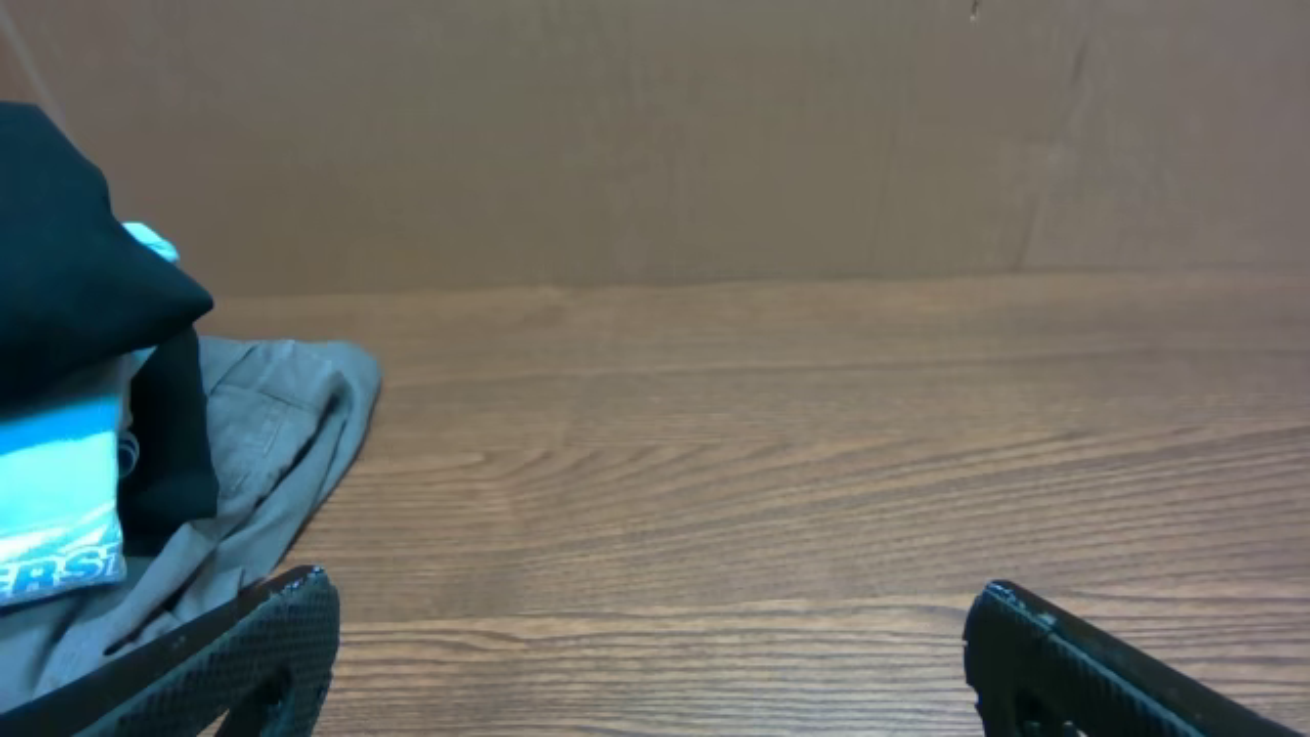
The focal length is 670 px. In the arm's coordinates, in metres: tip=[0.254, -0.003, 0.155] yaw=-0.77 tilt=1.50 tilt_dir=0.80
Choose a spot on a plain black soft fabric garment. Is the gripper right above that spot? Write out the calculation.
Plain black soft fabric garment: at (97, 299)
Going straight down, the gripper lands: below the picture
Gap right in the picture ≈ -0.201 m
Gap up in the picture ≈ 0.151 m
Picture right, in the arm's axes = (cos(yaw), sin(yaw)) = (cos(-0.77), sin(-0.77)) = (0.718, -0.696)
Picture up, in the arm's axes = (-sin(yaw), cos(yaw)) = (0.696, 0.718)
Move = gap right · picture right + gap up · picture up = -0.201 · (0.718, -0.696) + 0.151 · (0.696, 0.718) = (-0.039, 0.248) m
Goal = tip + move = (0.254, -0.003) + (-0.039, 0.248) = (0.215, 0.245) m
Length of the move = √((-0.039)² + 0.248²) = 0.251 m
Lined up (within 0.02 m)? 0.251 ≥ 0.02, so no
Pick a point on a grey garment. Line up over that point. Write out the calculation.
Grey garment: at (293, 389)
Going straight down, the gripper lands: below the picture
Gap right in the picture ≈ -0.207 m
Gap up in the picture ≈ 0.255 m
Picture right, in the arm's axes = (cos(yaw), sin(yaw)) = (cos(-0.77), sin(-0.77)) = (0.718, -0.696)
Picture up, in the arm's axes = (-sin(yaw), cos(yaw)) = (0.696, 0.718)
Move = gap right · picture right + gap up · picture up = -0.207 · (0.718, -0.696) + 0.255 · (0.696, 0.718) = (0.029, 0.327) m
Goal = tip + move = (0.254, -0.003) + (0.029, 0.327) = (0.283, 0.324) m
Length of the move = √(0.029² + 0.327²) = 0.328 m
Lined up already (within 0.02 m)? 0.328 ≥ 0.02, so no
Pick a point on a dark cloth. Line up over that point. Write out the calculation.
Dark cloth: at (170, 484)
Going straight down, the gripper lands: below the picture
Gap right in the picture ≈ -0.208 m
Gap up in the picture ≈ 0.155 m
Picture right, in the arm's axes = (cos(yaw), sin(yaw)) = (cos(-0.77), sin(-0.77)) = (0.718, -0.696)
Picture up, in the arm's axes = (-sin(yaw), cos(yaw)) = (0.696, 0.718)
Move = gap right · picture right + gap up · picture up = -0.208 · (0.718, -0.696) + 0.155 · (0.696, 0.718) = (-0.041, 0.256) m
Goal = tip + move = (0.254, -0.003) + (-0.041, 0.256) = (0.213, 0.253) m
Length of the move = √((-0.041)² + 0.256²) = 0.259 m
Lined up already (within 0.02 m)? 0.259 ≥ 0.02, so no
